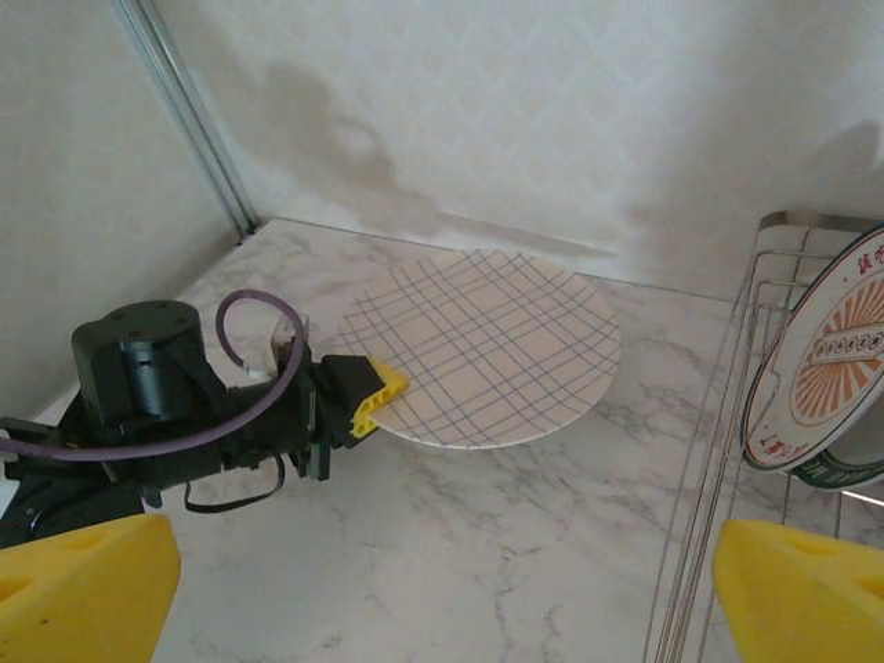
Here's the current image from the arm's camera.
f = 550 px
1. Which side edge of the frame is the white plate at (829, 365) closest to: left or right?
right
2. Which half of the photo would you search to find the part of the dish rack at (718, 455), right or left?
right
